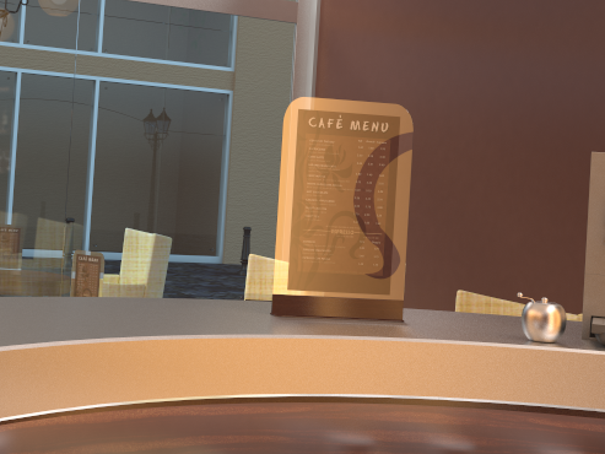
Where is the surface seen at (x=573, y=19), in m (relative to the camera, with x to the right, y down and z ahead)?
(1.25, -0.97, 5.19)

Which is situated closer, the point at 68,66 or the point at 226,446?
the point at 226,446

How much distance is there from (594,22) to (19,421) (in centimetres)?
410

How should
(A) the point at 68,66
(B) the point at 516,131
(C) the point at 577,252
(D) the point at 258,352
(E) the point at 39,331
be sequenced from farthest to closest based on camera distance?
(A) the point at 68,66
(B) the point at 516,131
(C) the point at 577,252
(D) the point at 258,352
(E) the point at 39,331

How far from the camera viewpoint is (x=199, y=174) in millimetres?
7073

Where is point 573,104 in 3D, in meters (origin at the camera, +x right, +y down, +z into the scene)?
(1.24, -0.57, 5.17)

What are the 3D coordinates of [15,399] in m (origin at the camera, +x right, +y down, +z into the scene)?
(-0.39, 0.23, 1.45)

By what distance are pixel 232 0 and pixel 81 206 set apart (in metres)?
1.70

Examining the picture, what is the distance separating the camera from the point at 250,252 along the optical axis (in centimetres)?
729

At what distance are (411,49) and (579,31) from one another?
1.43 m

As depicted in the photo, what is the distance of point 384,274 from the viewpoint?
212cm

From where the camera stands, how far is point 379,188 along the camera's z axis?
2111 millimetres

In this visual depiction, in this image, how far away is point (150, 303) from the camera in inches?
82.6

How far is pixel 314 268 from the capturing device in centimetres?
208

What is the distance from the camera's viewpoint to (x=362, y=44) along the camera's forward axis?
6883 millimetres

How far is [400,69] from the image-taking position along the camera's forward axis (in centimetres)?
651

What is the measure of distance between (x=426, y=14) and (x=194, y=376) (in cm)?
491

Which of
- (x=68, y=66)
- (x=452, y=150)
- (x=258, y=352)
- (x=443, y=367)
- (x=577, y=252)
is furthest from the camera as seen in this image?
(x=68, y=66)

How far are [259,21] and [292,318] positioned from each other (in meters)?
5.43

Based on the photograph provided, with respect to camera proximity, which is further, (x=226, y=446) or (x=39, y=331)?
(x=226, y=446)

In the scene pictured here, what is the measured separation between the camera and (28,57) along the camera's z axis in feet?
21.2

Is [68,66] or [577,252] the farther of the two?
[68,66]

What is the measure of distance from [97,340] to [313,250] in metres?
0.61
